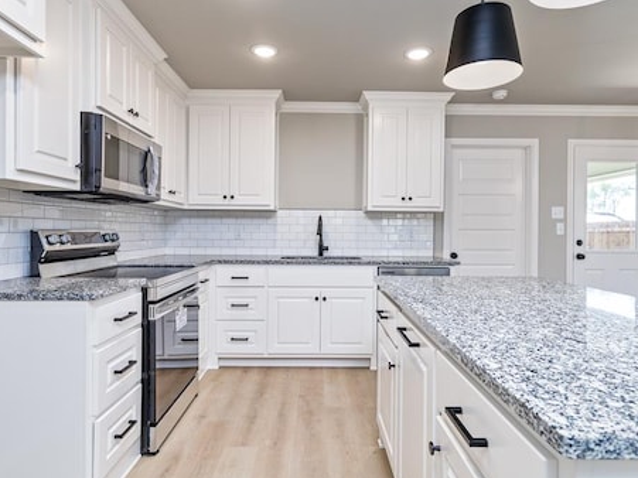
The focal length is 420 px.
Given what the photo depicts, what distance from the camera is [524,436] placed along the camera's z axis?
0.65m

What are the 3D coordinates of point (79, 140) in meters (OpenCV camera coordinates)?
(-1.15, -0.48, 2.00)

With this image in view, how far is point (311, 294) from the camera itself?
3411mm

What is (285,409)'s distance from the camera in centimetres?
269

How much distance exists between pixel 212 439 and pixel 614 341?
80.6 inches

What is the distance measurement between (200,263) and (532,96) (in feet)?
10.6

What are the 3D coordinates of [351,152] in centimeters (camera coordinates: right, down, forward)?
(32, -85, 404)

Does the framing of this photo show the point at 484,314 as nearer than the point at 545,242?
Yes

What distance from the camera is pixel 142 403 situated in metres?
2.09

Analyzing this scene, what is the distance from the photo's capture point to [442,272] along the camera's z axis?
3390 millimetres

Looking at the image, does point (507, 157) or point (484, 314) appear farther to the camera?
point (507, 157)

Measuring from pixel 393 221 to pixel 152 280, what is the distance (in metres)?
2.52

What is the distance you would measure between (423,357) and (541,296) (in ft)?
1.95

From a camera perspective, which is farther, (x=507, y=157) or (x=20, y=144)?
(x=507, y=157)

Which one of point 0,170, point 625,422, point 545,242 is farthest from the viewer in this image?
point 545,242

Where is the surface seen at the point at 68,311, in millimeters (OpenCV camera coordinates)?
(-965, 279, 1615)

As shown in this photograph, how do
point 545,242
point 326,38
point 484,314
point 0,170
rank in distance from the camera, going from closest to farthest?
point 484,314
point 0,170
point 326,38
point 545,242

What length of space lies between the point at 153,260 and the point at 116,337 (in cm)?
154

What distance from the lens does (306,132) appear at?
4040 millimetres

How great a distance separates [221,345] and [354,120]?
94.6 inches

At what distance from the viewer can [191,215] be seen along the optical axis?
398cm

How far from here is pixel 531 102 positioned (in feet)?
12.7

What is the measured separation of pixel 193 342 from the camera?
269cm
